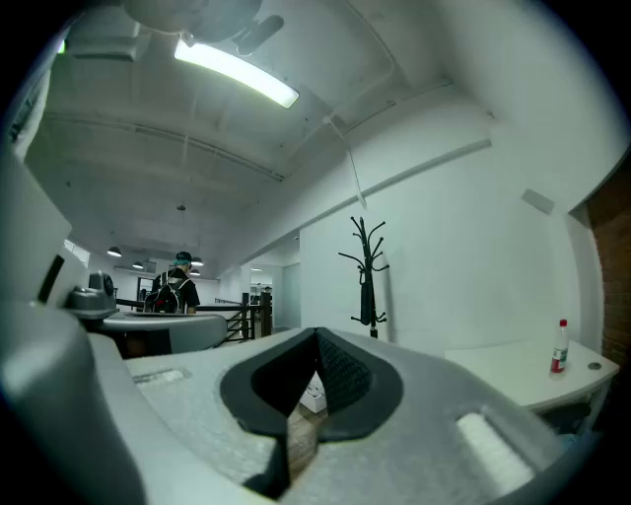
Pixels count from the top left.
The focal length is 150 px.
Camera-to-dark folded umbrella at pixel (367, 301) range? I need it in centimetres. Just the number.
Answer: 87
Point (288, 275) and point (368, 195): which is further from the camera?
Answer: point (288, 275)
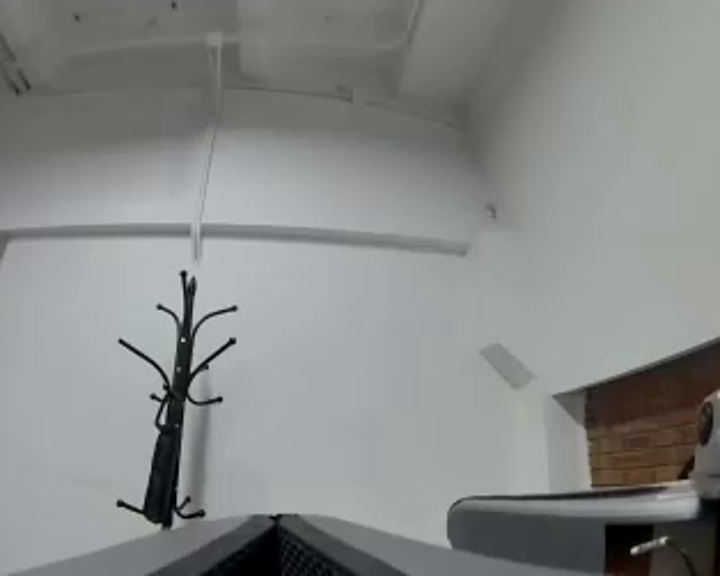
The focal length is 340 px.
Camera-to-umbrella at pixel (161, 455) range? I need it in centimetres. Just the number.
Answer: 73
Point (546, 393) and point (111, 386): which is further from the camera?
Answer: point (546, 393)
